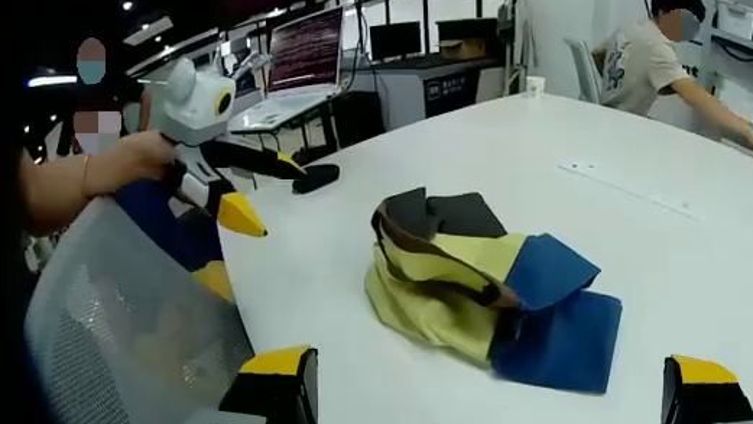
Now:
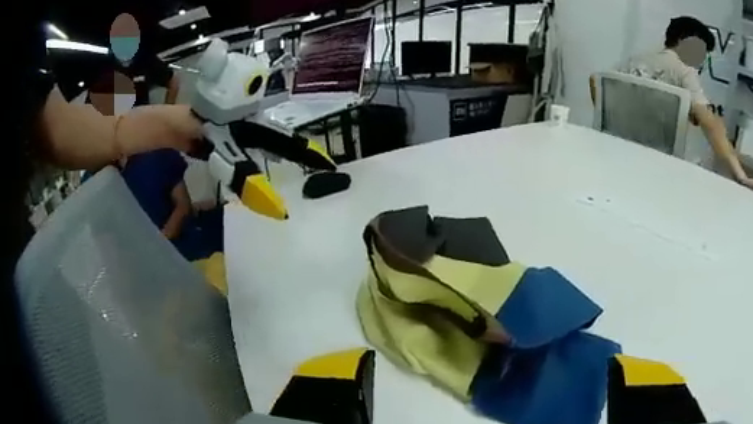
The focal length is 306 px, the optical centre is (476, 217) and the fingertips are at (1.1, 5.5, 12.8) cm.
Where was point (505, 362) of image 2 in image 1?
[517, 325]
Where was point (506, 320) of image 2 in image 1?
[515, 286]
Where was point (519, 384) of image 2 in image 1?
[532, 344]
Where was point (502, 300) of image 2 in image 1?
[507, 268]
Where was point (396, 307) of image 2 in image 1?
[408, 287]
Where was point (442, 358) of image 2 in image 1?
[457, 329]
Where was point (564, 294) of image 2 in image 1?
[563, 258]
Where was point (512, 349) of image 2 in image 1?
[523, 312]
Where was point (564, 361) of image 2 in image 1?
[570, 319]
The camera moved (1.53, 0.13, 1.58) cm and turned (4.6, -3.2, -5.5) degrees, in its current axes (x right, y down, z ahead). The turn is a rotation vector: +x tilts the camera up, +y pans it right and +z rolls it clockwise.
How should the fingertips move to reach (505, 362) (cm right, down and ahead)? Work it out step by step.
Match in image 1: (517, 325)
Lens distortion: small
Without the rotation = (517, 325) rotated by (-4.6, 3.2, 5.5) degrees = (524, 359)
Disparity in x = 524 - 505 = 19 px
Pixels from centre = 524 - 476 = 48 px
Depth = (focal length * move right - pixels from centre * move ahead) / disparity = (306 * 1.53 - 48 * 1.58) / 19 = (468.18 - 75.84) / 19 = 392.34 / 19 = 20.6 cm
Right of the camera ≈ 2.1 cm
Down from the camera ≈ 10.7 cm
Offset = (right, down, depth) - fingertips = (2.1, 10.7, 20.6) - (1.1, 5.5, 12.8) = (1.0, 5.2, 7.8) cm
Would closing now pinch that exact spot? no
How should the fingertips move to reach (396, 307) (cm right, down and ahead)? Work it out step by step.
Match in image 1: (408, 287)
Lens distortion: too large to triangulate
Depth ≈ 26.0 cm
Right of the camera ≈ -7.1 cm
Down from the camera ≈ 8.1 cm
Offset = (right, down, depth) - fingertips = (-7.1, 8.1, 26.0) - (1.1, 5.5, 12.8) = (-8.2, 2.6, 13.2) cm
Would closing now pinch that exact spot? no
